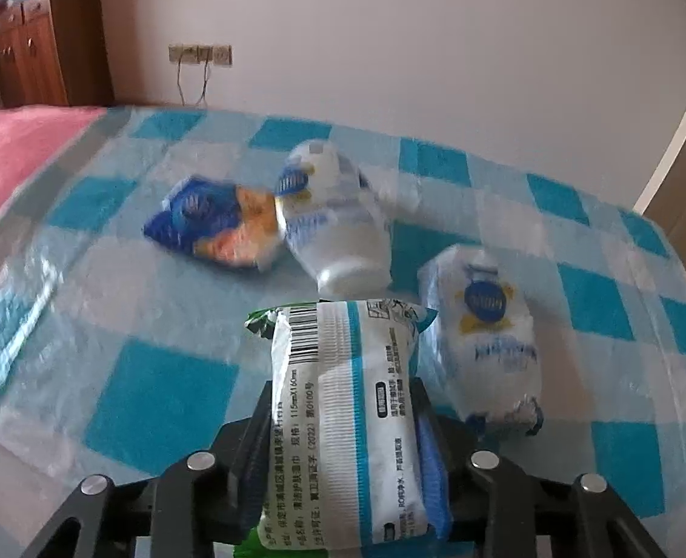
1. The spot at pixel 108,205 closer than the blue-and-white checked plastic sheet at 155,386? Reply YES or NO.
NO
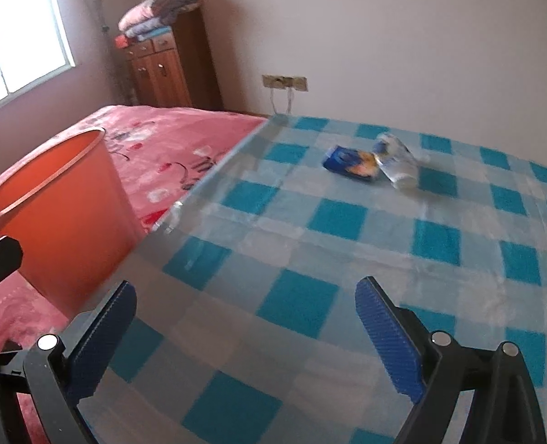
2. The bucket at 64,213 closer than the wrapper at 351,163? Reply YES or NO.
YES
